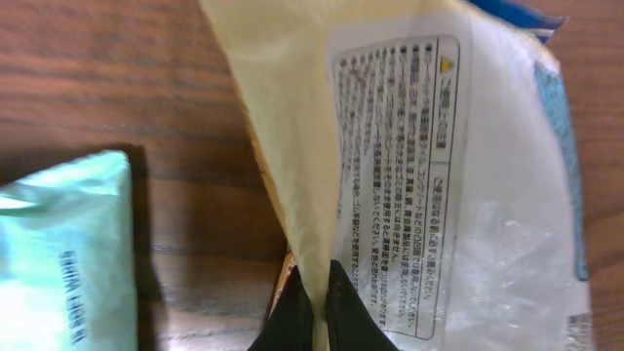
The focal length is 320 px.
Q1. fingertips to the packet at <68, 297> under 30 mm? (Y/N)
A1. N

